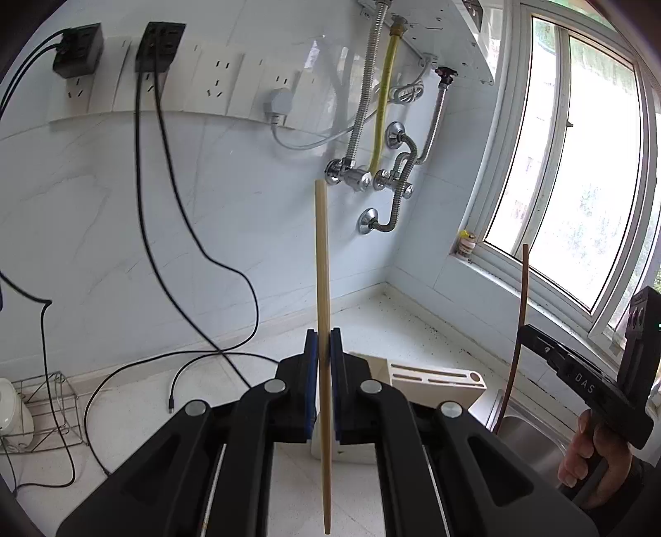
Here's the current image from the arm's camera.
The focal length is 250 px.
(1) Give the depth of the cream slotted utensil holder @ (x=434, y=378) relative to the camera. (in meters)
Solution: About 0.286 meters from the camera.
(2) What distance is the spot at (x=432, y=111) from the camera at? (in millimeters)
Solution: Maybe 511 millimeters.
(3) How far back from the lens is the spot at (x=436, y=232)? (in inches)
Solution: Roughly 26.3 inches from the viewpoint.
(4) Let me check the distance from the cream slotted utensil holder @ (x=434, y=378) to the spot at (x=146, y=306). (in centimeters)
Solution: Roughly 41.0 centimeters.
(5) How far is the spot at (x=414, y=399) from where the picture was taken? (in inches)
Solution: That's 11.4 inches.
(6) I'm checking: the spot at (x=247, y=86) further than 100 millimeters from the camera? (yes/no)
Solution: yes
